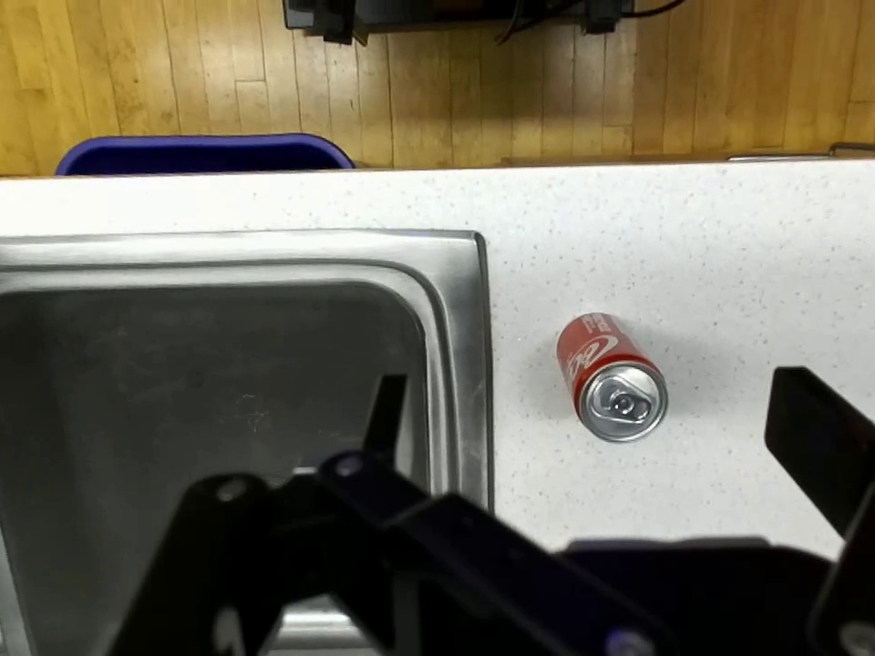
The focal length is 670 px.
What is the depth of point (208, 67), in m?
1.274
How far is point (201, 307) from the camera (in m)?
0.622
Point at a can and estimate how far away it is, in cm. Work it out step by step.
Pixel: (614, 379)
Endpoints: (575, 407), (641, 351)
Apparent size = sqrt((641 - 575)^2 + (407 - 351)^2) = 87 px
True size ≈ 5.2 cm
Distance from the camera = focal length * true size / apparent size = 670 * 5.2 / 87 = 40.0 cm
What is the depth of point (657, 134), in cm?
130.3
